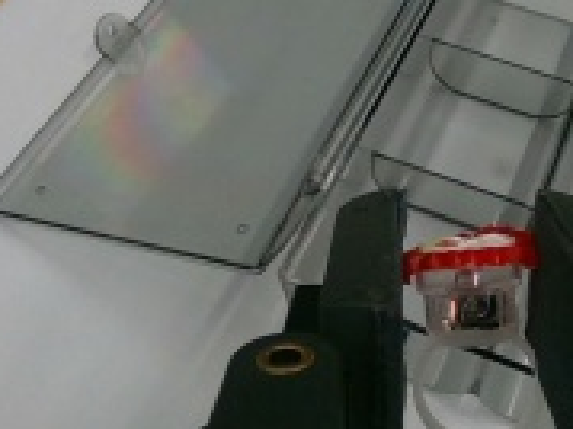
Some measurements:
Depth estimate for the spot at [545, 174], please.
25.1 cm
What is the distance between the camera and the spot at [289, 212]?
20.5 cm
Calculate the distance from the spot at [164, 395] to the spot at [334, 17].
16.8 cm
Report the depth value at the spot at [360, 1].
29.7 cm
